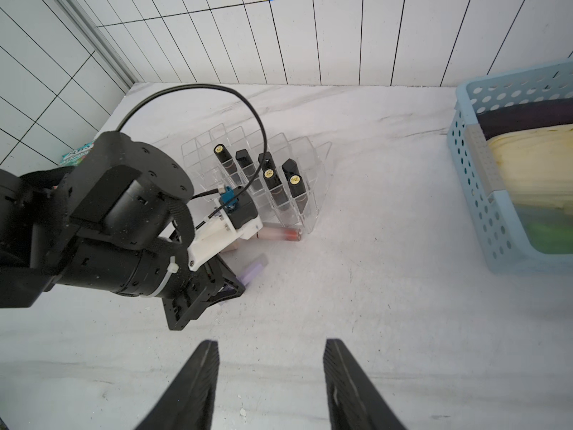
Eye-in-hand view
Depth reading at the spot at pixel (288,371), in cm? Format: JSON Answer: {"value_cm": 29.1}
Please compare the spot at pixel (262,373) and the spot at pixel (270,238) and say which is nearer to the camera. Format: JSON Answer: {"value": "spot at pixel (262,373)"}
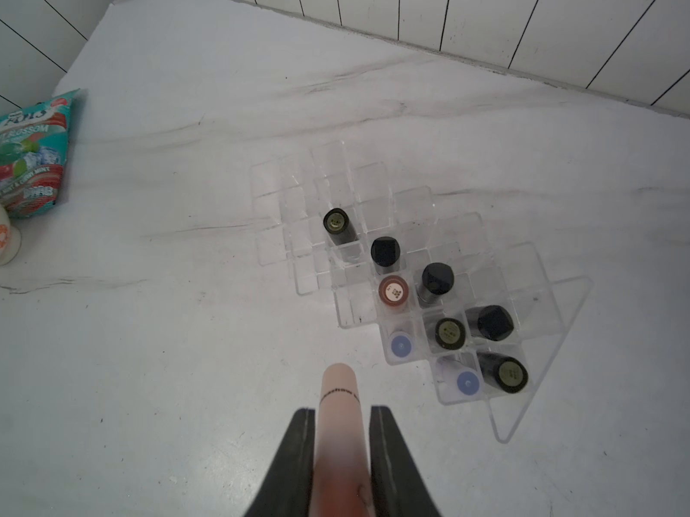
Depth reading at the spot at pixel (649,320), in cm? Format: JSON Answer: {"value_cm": 22.9}
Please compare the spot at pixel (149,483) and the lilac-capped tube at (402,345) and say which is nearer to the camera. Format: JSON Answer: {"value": "lilac-capped tube at (402,345)"}
